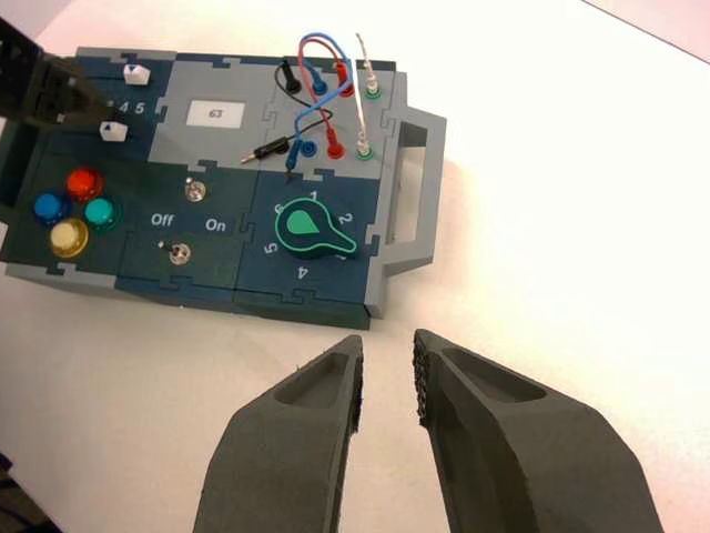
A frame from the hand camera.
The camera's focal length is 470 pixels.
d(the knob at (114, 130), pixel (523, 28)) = 41.6 cm
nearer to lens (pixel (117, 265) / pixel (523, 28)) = pixel (117, 265)
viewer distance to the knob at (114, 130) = 39.4 cm
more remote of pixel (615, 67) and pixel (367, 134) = pixel (615, 67)
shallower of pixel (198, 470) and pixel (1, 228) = pixel (198, 470)
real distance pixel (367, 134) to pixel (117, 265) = 22.6 cm
